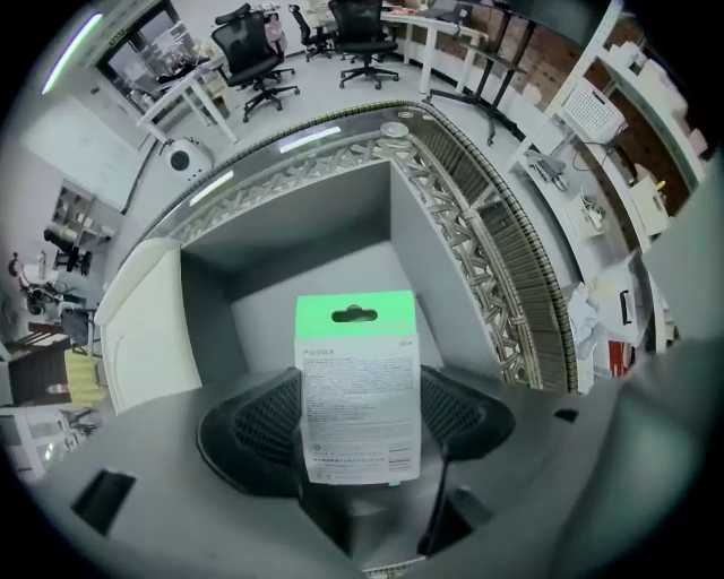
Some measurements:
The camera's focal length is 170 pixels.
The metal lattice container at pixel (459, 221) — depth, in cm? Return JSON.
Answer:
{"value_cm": 13.1}
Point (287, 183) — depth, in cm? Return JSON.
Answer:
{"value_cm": 14.7}
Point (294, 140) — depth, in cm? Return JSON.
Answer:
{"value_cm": 15.2}
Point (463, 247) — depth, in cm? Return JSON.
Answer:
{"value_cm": 12.7}
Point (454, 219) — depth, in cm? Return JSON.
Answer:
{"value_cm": 13.1}
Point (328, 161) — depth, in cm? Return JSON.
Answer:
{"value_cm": 15.1}
